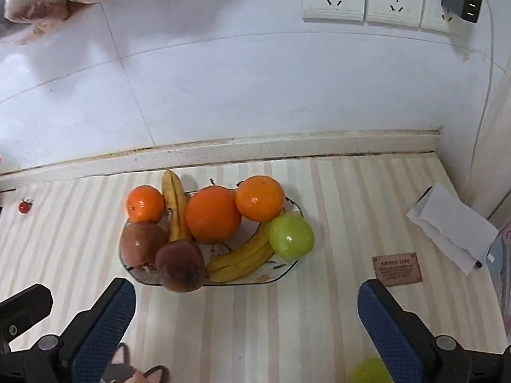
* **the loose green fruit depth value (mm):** 260
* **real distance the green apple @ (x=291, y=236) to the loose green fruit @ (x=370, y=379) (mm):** 199
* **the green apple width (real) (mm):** 54
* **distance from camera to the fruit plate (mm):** 377
